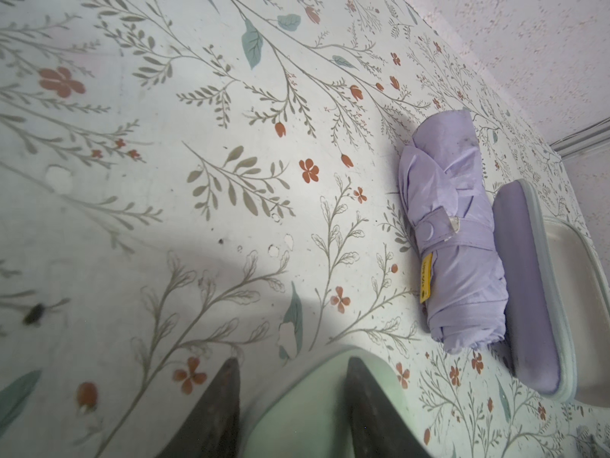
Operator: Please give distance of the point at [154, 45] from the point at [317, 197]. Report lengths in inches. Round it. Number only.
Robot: 4
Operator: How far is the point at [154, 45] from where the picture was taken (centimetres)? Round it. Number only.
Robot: 13
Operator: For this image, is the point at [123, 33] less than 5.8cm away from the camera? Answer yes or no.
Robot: No
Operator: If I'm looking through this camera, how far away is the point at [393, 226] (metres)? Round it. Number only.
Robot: 0.18
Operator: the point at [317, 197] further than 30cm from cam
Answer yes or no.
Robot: No
